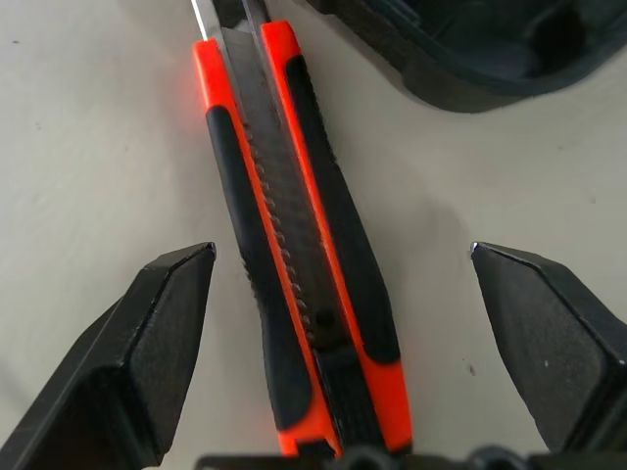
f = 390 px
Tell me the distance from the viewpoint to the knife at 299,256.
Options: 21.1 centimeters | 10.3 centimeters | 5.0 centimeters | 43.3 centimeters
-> 10.3 centimeters
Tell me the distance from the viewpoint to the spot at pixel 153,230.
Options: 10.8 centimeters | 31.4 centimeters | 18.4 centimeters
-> 10.8 centimeters
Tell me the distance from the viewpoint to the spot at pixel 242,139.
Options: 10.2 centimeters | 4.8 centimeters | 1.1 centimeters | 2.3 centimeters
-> 10.2 centimeters
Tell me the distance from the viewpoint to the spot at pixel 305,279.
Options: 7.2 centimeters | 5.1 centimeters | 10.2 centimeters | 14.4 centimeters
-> 10.2 centimeters
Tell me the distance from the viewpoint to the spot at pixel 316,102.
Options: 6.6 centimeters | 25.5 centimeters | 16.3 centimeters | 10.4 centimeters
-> 10.4 centimeters
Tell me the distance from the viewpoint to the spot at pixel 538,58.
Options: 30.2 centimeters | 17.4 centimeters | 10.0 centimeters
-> 10.0 centimeters
